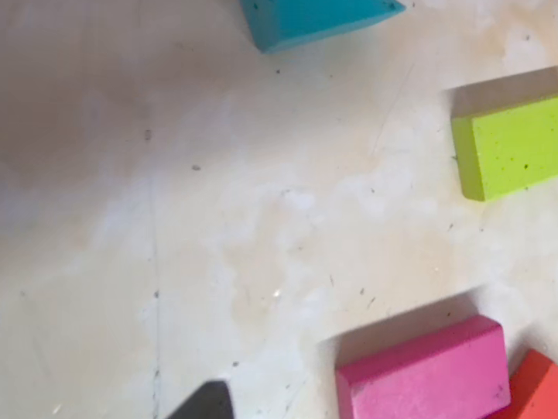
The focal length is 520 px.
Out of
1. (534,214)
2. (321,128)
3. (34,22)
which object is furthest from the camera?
(534,214)

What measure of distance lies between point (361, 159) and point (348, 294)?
44mm

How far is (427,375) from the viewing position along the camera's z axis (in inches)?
7.09

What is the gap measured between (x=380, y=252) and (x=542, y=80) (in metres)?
0.097

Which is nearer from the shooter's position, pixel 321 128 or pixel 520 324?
pixel 321 128

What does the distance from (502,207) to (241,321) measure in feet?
0.340

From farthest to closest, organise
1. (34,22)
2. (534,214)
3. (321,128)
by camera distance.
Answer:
(534,214)
(321,128)
(34,22)

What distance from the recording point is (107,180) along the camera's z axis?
6.53 inches

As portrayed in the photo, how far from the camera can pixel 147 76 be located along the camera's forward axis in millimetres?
165

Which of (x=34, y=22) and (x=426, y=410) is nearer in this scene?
(x=34, y=22)

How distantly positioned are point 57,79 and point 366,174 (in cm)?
9.3

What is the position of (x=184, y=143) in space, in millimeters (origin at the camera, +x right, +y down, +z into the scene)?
(-26, -19, 169)

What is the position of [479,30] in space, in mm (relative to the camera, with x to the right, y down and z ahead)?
(77, -65, 186)

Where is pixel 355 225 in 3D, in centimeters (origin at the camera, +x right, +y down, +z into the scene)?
(2.7, 0.5, 18.5)

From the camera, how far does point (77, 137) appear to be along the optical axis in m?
0.163

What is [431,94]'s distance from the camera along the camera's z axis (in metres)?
0.185

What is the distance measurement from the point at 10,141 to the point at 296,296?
0.088m

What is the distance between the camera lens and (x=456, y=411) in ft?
0.607

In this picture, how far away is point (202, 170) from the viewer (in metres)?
0.171

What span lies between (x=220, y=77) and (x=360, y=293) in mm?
82

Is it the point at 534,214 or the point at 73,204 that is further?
the point at 534,214

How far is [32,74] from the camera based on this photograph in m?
0.159

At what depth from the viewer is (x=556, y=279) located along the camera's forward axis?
0.208 m
